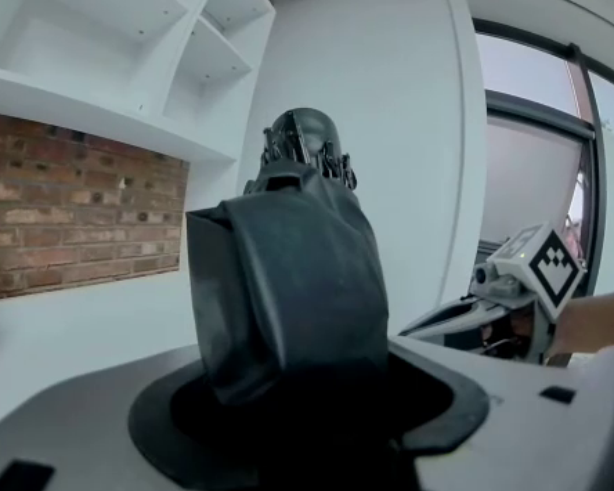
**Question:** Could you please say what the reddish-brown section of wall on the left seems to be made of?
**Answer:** It seems to be made of bricks.

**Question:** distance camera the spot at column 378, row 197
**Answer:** 780 millimetres

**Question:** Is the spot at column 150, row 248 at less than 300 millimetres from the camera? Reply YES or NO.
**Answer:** NO

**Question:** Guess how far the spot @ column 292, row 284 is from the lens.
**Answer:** 66 millimetres

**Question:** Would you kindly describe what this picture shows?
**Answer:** A dark, folded item stands upright in front of the camera in a room with white walls and shelves, with a device bearing a black-and-white square marker off to the right.

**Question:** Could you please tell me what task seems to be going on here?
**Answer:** A gripper seems to be holding or handling a dark, folded item.

